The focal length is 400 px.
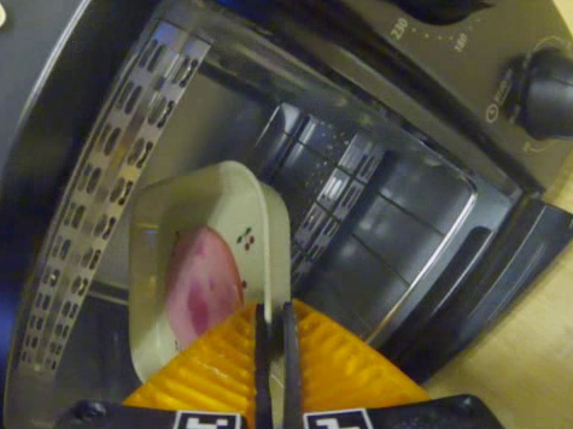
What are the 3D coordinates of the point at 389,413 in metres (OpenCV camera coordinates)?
(0.022, 0.049, 0.071)

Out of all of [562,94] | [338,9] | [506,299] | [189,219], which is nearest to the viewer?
[338,9]

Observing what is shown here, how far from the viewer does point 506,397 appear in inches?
5.57

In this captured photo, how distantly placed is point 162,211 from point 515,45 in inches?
7.79

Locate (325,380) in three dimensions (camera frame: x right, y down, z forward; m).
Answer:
(0.011, 0.051, 0.095)

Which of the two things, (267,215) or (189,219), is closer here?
(267,215)

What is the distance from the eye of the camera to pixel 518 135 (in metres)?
0.112

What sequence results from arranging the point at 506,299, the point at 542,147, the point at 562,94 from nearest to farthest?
1. the point at 562,94
2. the point at 542,147
3. the point at 506,299

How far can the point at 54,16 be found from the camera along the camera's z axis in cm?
31.1

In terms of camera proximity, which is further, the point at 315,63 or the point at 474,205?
the point at 474,205

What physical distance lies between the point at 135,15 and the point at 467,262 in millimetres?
159

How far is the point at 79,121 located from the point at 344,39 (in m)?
0.066

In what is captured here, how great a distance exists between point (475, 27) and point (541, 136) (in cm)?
5.5

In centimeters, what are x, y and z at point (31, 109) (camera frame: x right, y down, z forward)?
(-5.7, -2.5, 7.0)

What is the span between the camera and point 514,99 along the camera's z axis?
0.338ft

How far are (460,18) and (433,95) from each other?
0.025 meters

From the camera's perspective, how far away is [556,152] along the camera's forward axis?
12.7 cm

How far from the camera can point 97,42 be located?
66mm

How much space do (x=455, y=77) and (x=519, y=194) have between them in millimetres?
79

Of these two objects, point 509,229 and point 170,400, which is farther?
point 509,229

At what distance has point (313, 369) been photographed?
0.101 metres

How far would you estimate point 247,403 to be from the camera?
84 mm

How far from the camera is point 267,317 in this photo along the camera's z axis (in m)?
0.131
